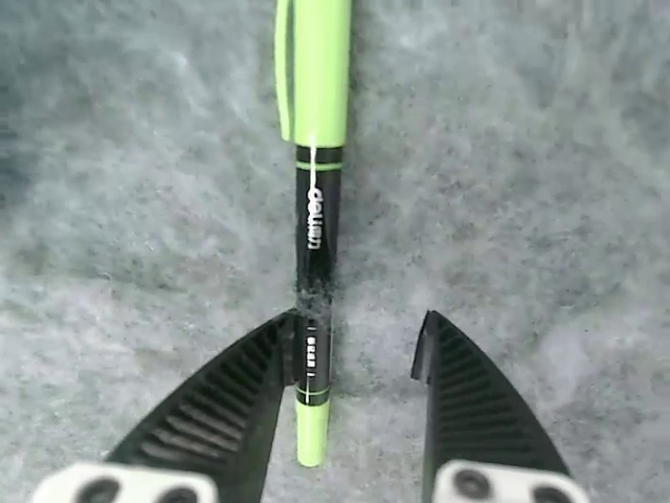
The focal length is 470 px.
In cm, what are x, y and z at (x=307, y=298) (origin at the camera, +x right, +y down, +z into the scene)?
(-0.9, 1.2, 11.8)

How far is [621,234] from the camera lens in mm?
126

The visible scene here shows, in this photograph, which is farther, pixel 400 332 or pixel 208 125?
pixel 400 332

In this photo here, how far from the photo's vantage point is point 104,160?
120 mm

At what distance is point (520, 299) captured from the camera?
134mm

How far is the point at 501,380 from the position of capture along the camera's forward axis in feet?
0.331

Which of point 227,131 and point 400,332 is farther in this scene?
point 400,332

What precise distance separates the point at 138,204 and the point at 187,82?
35mm

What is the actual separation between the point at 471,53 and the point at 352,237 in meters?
0.053

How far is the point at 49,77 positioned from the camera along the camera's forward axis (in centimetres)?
11.3

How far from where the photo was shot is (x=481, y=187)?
121mm

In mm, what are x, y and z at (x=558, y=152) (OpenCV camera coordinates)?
(53, -25, 118)

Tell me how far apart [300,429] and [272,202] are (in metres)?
0.068

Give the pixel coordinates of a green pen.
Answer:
(314, 210)

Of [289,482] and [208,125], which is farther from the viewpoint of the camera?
[289,482]

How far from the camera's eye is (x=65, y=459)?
162 mm

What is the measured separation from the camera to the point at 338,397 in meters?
0.148
